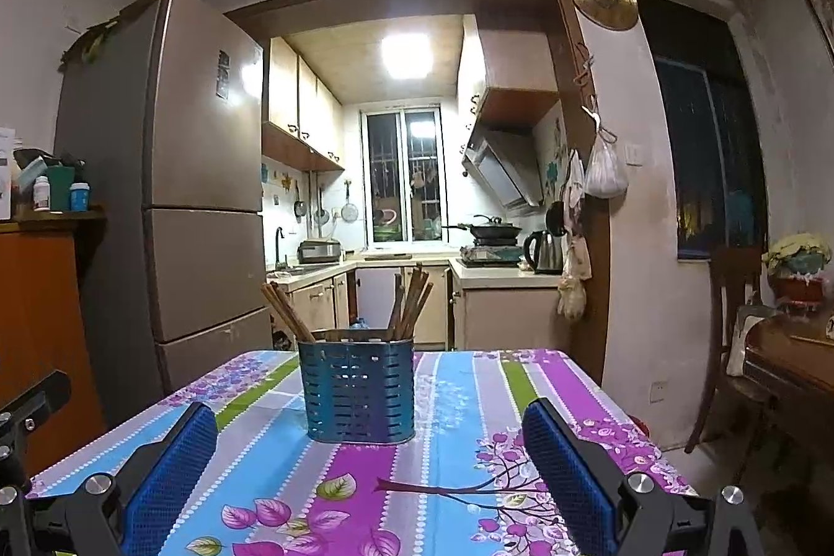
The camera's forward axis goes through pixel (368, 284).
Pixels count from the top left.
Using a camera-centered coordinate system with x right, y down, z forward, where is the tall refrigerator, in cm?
(-53.1, -44.8, 80.5)
